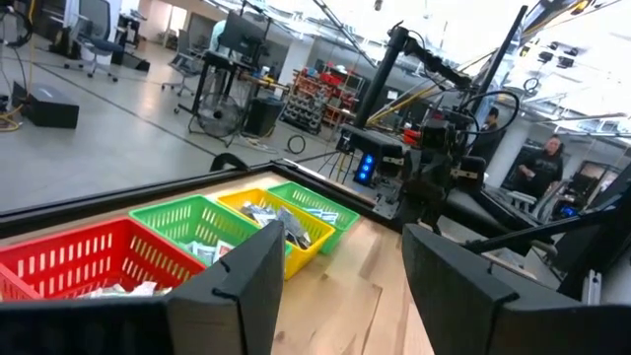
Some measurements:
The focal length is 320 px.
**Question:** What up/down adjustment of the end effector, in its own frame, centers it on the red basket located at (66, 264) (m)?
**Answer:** Down by 0.108 m

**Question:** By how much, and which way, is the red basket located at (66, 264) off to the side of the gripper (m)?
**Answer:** Left by 0.230 m

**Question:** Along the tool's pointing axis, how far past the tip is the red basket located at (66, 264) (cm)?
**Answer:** Around 13.6 cm

